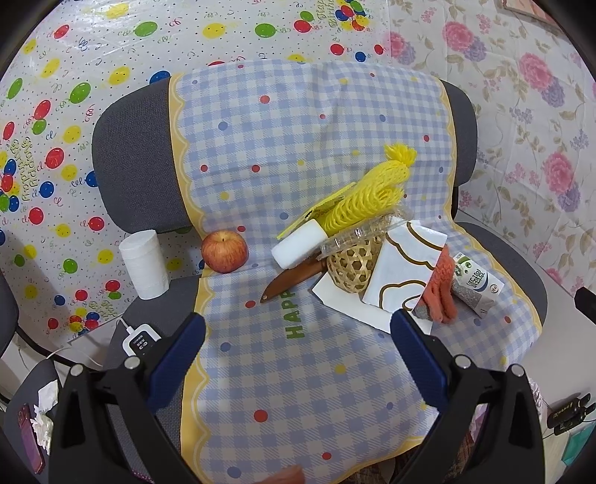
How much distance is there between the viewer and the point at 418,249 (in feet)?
0.74

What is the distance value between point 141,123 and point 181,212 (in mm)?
179

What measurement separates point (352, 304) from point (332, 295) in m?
0.03

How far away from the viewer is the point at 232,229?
40.9cm

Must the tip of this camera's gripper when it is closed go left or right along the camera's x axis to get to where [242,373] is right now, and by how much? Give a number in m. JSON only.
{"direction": "left", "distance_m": 0.067}

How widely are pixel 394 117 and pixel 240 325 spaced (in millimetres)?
453

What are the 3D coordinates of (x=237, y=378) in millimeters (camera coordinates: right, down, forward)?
(-73, 154, 239)

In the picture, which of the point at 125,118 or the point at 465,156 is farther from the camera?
the point at 465,156

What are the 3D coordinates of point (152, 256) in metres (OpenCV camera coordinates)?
(-0.239, 0.008, 0.325)

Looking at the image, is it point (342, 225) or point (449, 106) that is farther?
point (449, 106)

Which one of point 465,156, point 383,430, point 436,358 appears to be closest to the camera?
point 436,358

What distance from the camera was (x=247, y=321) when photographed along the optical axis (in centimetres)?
30.8

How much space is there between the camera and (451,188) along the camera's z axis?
45.6cm

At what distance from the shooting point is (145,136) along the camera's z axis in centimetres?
28.0

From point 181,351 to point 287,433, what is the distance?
0.18 meters

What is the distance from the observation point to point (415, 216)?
48.0cm

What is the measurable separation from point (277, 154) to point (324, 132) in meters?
0.09

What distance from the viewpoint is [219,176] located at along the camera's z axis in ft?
1.11

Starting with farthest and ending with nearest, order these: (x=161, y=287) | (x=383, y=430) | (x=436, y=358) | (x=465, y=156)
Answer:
(x=465, y=156) > (x=161, y=287) > (x=383, y=430) > (x=436, y=358)

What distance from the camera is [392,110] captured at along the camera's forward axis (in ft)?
1.16

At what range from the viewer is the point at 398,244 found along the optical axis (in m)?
0.23

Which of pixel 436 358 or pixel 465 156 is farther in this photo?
pixel 465 156

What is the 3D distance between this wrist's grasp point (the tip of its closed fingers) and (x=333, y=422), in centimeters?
16.0

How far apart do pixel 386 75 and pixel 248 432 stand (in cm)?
60.9

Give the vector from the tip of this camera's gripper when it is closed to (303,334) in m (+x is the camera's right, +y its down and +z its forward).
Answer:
(0.008, 0.072, 0.151)

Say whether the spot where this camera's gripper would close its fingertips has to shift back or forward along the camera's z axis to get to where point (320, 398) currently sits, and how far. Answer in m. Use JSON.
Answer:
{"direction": "forward", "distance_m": 0.082}

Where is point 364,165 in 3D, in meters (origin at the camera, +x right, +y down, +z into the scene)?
(0.124, -0.159, 0.390)
